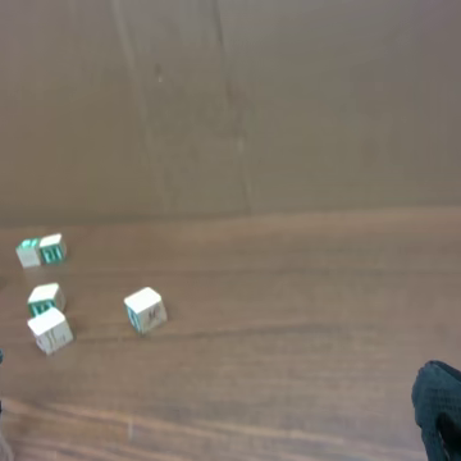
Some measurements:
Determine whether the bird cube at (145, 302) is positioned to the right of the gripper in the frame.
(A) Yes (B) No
B
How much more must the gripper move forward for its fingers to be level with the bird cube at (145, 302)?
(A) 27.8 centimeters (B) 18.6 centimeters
A
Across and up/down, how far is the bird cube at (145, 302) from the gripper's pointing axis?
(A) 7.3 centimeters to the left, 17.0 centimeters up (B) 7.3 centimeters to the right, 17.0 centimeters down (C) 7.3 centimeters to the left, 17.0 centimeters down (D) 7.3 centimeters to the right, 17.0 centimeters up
C
